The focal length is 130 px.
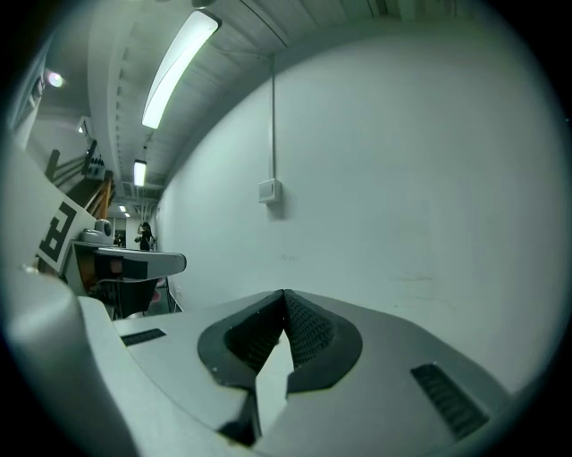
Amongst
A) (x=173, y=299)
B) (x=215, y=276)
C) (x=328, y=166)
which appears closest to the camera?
(x=328, y=166)

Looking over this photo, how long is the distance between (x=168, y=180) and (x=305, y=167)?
10.100ft

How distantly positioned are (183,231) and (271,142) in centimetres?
133.6

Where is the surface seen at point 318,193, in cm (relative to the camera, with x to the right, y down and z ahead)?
(11.2, -10.9, 44.4)

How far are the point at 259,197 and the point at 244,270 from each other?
372 millimetres

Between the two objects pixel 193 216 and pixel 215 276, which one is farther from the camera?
pixel 193 216

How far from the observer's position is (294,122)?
51.0 cm

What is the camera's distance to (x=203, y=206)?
38.63 inches

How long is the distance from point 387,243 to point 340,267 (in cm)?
15.6

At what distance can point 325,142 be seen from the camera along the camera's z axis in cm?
43.2

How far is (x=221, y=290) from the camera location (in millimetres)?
781

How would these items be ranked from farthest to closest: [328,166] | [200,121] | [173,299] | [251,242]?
[173,299] → [200,121] → [251,242] → [328,166]

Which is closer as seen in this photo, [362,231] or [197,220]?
[362,231]

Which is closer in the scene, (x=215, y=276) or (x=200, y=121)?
(x=215, y=276)

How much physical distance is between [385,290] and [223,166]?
3.430 feet

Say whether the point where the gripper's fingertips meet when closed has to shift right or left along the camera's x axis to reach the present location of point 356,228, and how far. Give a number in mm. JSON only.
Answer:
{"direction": "right", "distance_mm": 215}

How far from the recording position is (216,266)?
0.81m

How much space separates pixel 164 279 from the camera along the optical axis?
1.58 m

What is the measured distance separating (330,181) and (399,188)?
0.21 metres

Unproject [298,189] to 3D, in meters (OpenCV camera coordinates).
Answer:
(0.050, -0.132, 0.489)

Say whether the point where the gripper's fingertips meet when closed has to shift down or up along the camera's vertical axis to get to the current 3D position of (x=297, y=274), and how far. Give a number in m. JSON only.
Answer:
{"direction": "down", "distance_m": 0.127}

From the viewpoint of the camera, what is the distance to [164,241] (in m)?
2.00

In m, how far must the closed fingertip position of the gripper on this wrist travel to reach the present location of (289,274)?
0.41

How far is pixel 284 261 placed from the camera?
511mm

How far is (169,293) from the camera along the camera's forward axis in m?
1.72

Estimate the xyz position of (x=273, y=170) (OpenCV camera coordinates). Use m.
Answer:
(-0.050, -0.235, 0.558)

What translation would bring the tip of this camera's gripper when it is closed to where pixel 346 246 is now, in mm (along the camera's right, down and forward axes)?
(191, 12, 280)
